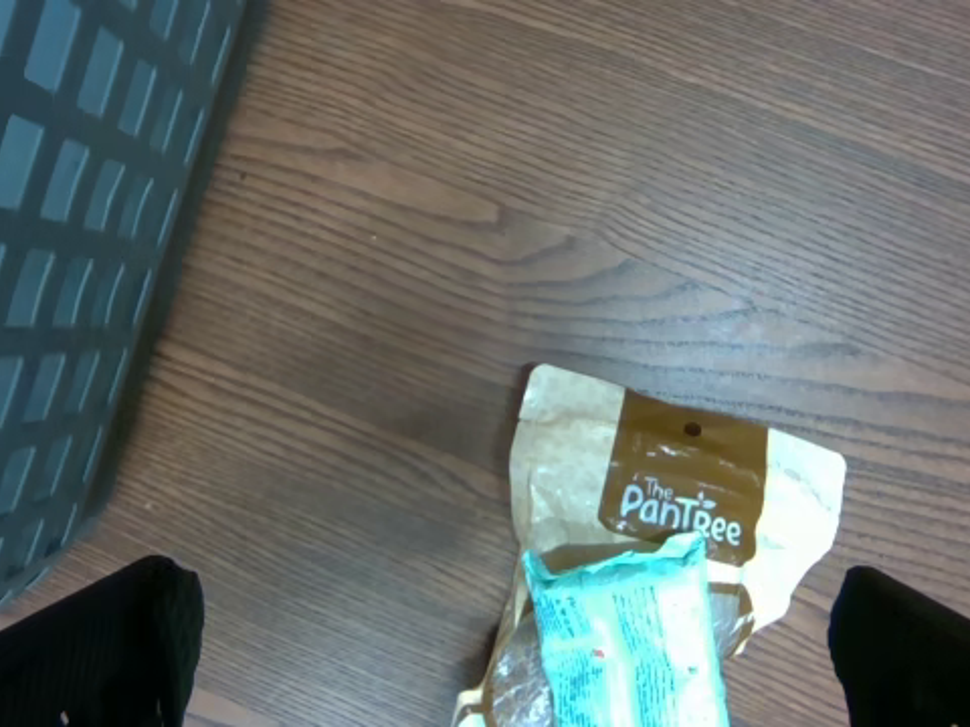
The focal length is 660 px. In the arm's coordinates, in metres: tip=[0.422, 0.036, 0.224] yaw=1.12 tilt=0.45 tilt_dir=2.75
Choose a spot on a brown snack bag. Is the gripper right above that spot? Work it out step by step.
Brown snack bag: at (637, 467)
Where the gripper would land: (517, 439)
Gap right in the picture ≈ 0.053 m
Gap up in the picture ≈ -0.010 m
Picture right, in the arm's axes = (cos(yaw), sin(yaw)) = (cos(1.12), sin(1.12)) = (0.436, 0.900)
Picture up, in the arm's axes = (-sin(yaw), cos(yaw)) = (-0.900, 0.436)
Move = gap right × picture right + gap up × picture up = 0.053 × (0.436, 0.900) + (-0.010) × (-0.900, 0.436) = (0.032, 0.043) m
Goal = tip + move = (0.422, 0.036) + (0.032, 0.043) = (0.454, 0.079) m
Distance to move = √(0.032² + 0.043²) = 0.054 m
Lined up (within 0.02 m)? 0.054 ≥ 0.02, so no
